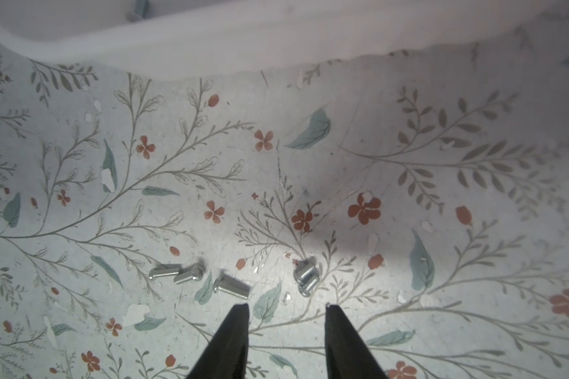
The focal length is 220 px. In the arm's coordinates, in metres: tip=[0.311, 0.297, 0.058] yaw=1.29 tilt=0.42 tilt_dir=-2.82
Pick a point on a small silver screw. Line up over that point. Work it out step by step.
Small silver screw: at (302, 272)
Where the gripper would land: (302, 274)
Gap right in the picture ≈ 0.000 m
Gap up in the picture ≈ 0.001 m
Picture right, in the arm's axes = (cos(yaw), sin(yaw)) = (cos(1.29), sin(1.29)) = (0.277, 0.961)
Picture up, in the arm's axes = (-sin(yaw), cos(yaw)) = (-0.961, 0.277)
Move = gap right × picture right + gap up × picture up = 0.000 × (0.277, 0.961) + 0.001 × (-0.961, 0.277) = (-0.001, 0.000) m
Target = tip + move = (0.311, 0.297) + (-0.001, 0.000) = (0.310, 0.297) m
Length of the move = √((-0.001)² + 0.000²) = 0.001 m
Lined up before moving (within 0.02 m)? 0.001 < 0.02, so yes
